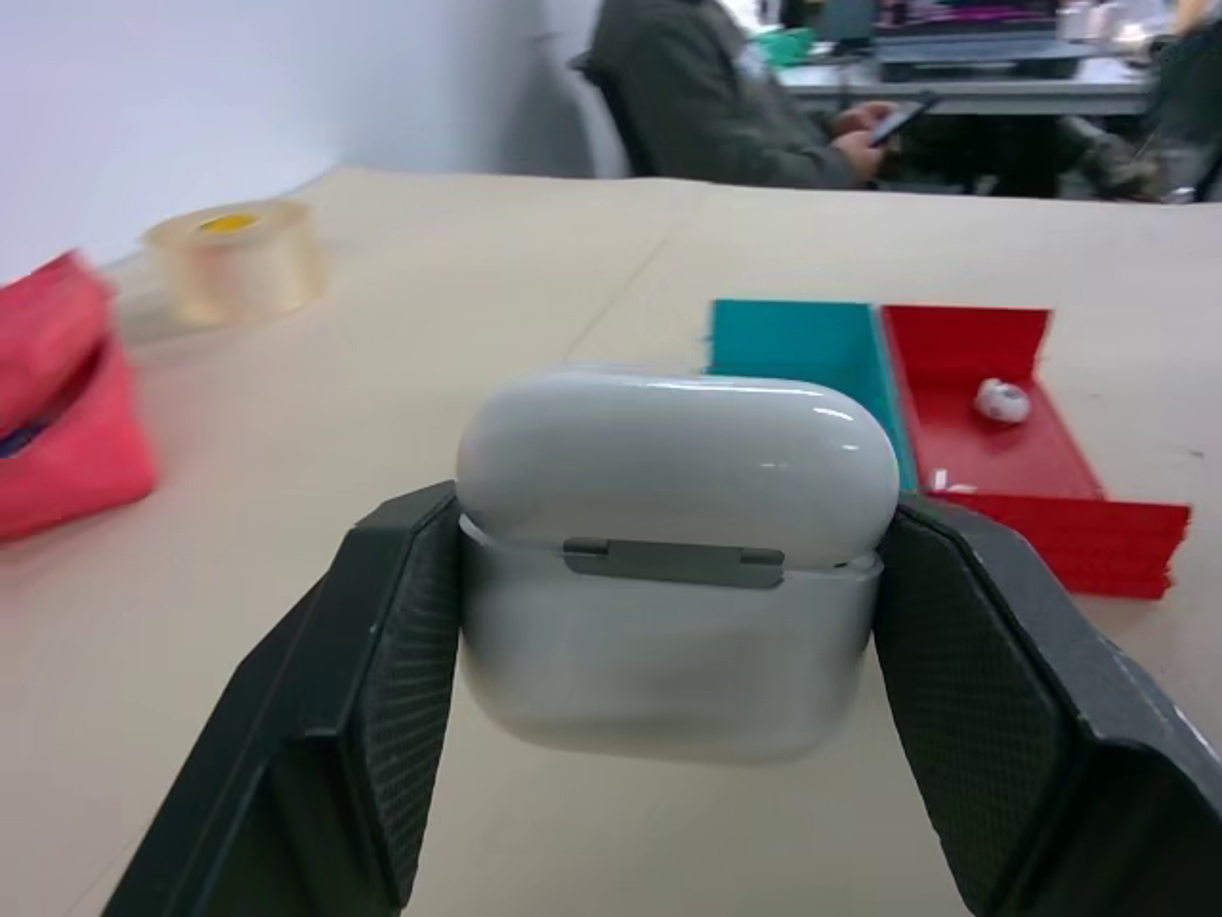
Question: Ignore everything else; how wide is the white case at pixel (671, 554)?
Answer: Maybe 4.7 centimeters.

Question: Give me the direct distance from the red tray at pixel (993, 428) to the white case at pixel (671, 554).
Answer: 30.5 centimeters or so.

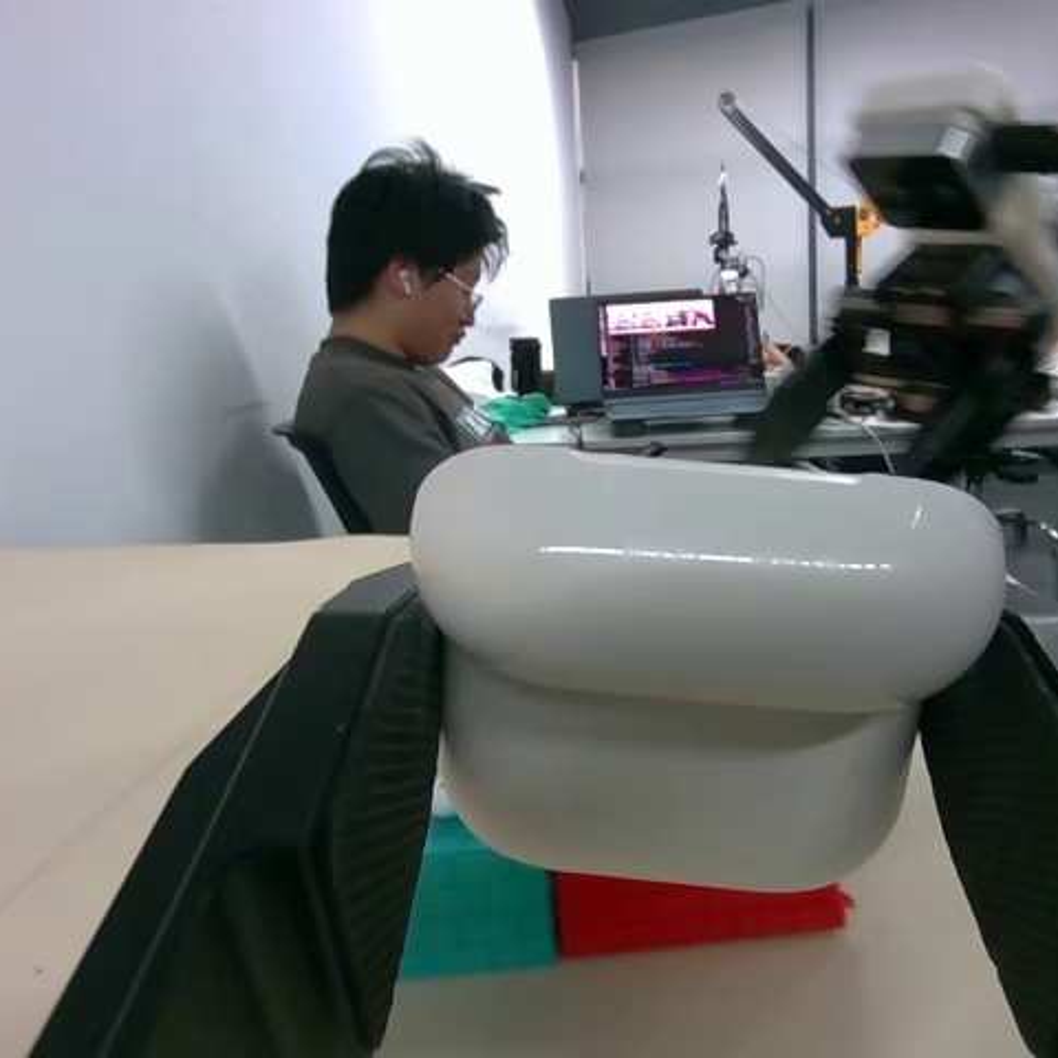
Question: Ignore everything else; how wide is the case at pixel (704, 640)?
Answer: Maybe 4.5 centimeters.

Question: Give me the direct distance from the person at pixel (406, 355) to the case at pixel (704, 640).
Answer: 108.5 centimeters or so.

